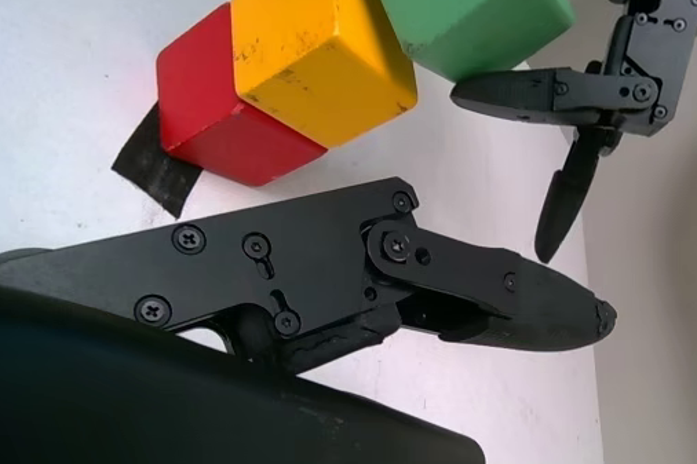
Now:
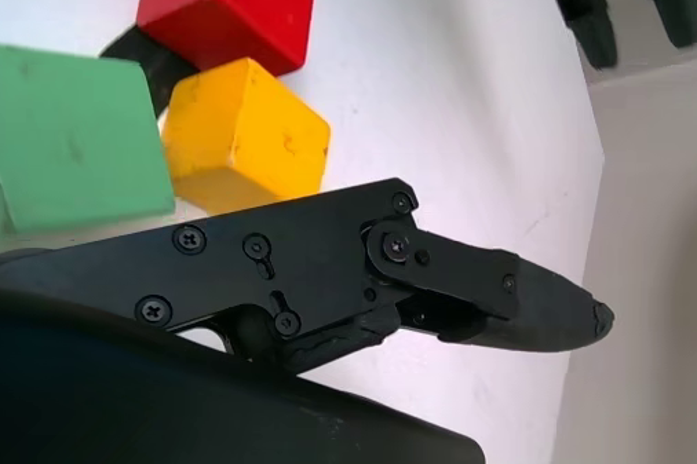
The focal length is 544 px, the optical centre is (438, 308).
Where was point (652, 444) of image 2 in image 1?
[692, 427]
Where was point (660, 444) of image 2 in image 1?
out of view
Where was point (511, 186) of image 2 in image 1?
[503, 204]
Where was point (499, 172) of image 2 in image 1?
[489, 193]
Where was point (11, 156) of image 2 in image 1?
hidden
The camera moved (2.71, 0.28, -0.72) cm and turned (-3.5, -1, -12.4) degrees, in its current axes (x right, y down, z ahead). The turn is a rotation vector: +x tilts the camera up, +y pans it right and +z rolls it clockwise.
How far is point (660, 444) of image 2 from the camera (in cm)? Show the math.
Same point in image 1: out of view, so can't triangulate
Estimated depth ≈ 77.8 cm
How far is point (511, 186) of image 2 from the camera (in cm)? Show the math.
Same point in image 1: (503, 204)
Lens distortion: small
Corrected for the turn = (503, 204) rotated by (3.5, 1, 12.4) degrees = (538, 187)
Shift in x = 538 - 511 = 27 px
Pixels from centre = 538 - 438 = 100 px
Depth = (focal length × move right - pixels from centre × move ahead) / shift = (544 × 2.71 - 100 × (-0.72)) / 27 = (1474.24 - (-72)) / 27 = 1546.24 / 27 = 57.3 cm
